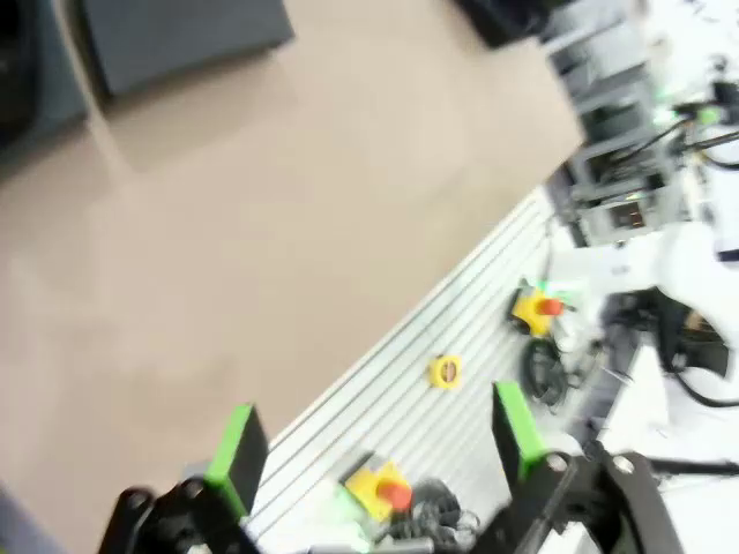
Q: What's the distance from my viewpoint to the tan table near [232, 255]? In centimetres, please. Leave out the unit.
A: 41.3
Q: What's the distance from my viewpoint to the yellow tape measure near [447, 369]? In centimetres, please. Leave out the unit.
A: 72.3
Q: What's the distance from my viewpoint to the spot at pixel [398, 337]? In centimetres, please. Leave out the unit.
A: 69.2
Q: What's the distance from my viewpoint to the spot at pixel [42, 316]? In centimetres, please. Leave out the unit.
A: 29.8
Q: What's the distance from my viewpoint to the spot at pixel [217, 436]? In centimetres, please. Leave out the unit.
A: 38.1
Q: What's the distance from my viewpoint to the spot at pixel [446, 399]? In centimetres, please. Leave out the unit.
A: 73.9
